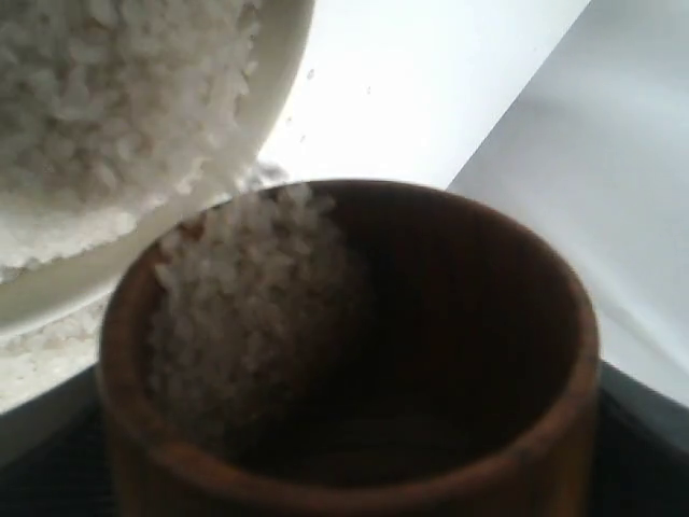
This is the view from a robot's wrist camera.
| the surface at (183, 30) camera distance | 11.5 cm |
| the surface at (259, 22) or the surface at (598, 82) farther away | the surface at (598, 82) |
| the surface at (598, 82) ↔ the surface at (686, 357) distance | 28.6 cm |
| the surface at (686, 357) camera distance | 48.6 cm |
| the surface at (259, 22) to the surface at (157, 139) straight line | 3.8 cm |
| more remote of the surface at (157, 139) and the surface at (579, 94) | the surface at (579, 94) |
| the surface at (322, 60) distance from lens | 23.8 cm |
